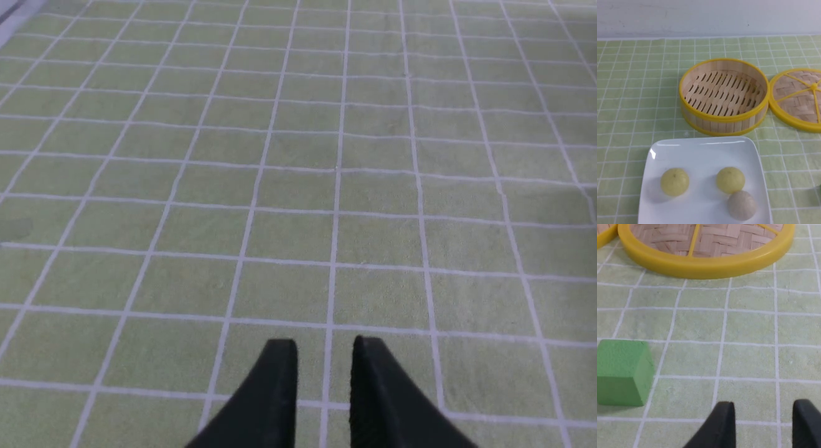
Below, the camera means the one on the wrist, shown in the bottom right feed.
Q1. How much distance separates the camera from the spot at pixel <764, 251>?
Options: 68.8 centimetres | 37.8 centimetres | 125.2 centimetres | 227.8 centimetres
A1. 37.8 centimetres

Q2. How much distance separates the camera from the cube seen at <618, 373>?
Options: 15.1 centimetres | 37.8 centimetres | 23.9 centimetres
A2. 23.9 centimetres

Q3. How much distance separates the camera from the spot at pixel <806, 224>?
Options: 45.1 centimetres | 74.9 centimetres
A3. 45.1 centimetres

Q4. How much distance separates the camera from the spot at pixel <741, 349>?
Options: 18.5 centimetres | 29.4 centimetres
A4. 29.4 centimetres

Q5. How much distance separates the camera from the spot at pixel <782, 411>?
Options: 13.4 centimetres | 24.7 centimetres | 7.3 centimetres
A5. 24.7 centimetres

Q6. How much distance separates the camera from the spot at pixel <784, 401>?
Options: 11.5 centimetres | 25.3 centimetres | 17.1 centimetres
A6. 25.3 centimetres

